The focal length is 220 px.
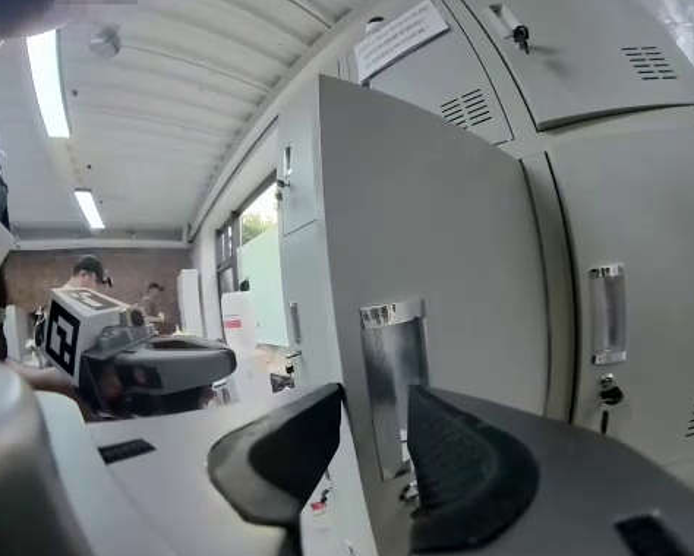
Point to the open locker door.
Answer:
(418,214)

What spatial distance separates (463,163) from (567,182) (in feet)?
0.56

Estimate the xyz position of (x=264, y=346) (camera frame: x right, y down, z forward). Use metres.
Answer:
(-1.033, 0.837, 2.634)

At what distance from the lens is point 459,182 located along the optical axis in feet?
0.44

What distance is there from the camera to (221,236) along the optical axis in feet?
12.47

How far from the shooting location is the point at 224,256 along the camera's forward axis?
3706mm

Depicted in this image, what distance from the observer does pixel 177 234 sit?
409.9cm

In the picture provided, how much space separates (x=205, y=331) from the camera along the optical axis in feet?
11.49

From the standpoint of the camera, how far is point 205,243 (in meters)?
3.67

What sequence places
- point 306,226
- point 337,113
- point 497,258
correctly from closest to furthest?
point 337,113 → point 497,258 → point 306,226

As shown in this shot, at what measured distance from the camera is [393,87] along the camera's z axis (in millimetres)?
336

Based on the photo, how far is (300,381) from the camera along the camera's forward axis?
1.849 feet

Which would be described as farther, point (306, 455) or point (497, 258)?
point (497, 258)

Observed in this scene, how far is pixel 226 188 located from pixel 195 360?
2.97 metres

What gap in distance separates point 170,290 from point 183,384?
5146 mm

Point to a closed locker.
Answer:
[650, 272]

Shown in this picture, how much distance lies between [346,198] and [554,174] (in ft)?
0.86

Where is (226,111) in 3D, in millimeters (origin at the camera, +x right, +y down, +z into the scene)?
(-1144, -1504, 1647)

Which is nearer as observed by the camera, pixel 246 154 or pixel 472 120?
pixel 472 120
